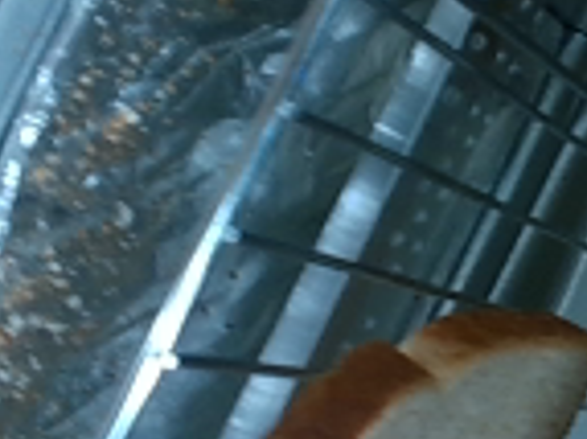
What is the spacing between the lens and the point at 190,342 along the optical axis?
11.29 inches

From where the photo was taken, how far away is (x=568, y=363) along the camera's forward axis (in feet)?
0.806

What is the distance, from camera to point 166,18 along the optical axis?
0.234 metres

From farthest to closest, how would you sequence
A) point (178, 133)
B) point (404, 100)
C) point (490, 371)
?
point (404, 100) > point (178, 133) > point (490, 371)

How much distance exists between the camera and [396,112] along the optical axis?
0.279m

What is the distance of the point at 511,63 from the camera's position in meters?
0.293

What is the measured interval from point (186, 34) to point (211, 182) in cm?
3.8

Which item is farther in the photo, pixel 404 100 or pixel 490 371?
pixel 404 100

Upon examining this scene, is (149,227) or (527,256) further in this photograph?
(527,256)

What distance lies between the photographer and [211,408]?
0.296 m

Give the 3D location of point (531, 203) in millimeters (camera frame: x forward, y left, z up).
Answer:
(360, -69, 5)

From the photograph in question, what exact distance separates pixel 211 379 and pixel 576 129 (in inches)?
5.44

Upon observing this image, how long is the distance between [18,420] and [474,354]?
93 mm

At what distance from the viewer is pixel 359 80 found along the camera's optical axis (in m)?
0.280

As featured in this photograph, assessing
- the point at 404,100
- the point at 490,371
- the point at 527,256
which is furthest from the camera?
the point at 527,256

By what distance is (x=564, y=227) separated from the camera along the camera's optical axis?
0.369 meters

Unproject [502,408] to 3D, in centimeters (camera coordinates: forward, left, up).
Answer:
(23.0, -3.8, -3.5)

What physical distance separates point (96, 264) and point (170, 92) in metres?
0.036

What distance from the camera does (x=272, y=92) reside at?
0.165 m

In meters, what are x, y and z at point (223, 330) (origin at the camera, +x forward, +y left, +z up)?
(0.290, 0.016, -0.025)

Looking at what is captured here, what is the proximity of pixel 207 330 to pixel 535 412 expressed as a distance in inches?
3.17

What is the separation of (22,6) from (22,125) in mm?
18
